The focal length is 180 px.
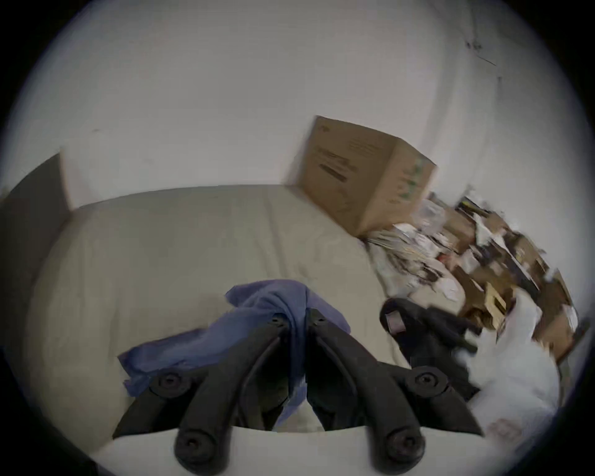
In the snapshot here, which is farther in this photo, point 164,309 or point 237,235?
point 237,235

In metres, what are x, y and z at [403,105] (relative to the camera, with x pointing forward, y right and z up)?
(1.086, 0.953, 1.201)

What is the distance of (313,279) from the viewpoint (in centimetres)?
52.8

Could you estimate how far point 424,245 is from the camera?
79.7 centimetres

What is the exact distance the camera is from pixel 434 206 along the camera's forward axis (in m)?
1.042

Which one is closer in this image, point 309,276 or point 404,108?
point 309,276

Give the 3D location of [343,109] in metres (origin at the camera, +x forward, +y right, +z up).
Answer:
(0.948, 0.308, 0.867)

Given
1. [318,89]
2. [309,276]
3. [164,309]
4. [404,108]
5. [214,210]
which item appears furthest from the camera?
[404,108]

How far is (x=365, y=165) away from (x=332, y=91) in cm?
60.9

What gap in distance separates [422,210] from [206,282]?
4.491 feet

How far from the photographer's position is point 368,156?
2.218 ft

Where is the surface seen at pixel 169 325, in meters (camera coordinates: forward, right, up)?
(0.292, -0.283, -0.191)

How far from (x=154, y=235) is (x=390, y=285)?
85.4 centimetres

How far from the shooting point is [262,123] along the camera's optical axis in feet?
2.665

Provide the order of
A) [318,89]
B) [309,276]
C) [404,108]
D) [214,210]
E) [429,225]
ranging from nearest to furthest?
[309,276] → [214,210] → [318,89] → [429,225] → [404,108]

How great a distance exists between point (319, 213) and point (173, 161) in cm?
81.8

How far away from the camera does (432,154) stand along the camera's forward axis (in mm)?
1605

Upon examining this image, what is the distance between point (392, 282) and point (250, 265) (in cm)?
49.8

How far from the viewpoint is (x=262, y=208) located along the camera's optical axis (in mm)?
806

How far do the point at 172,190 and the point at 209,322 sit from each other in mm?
759

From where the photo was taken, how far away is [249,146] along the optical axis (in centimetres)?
86.6

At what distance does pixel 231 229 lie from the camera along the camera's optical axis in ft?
2.036

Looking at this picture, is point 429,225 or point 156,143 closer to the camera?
point 156,143
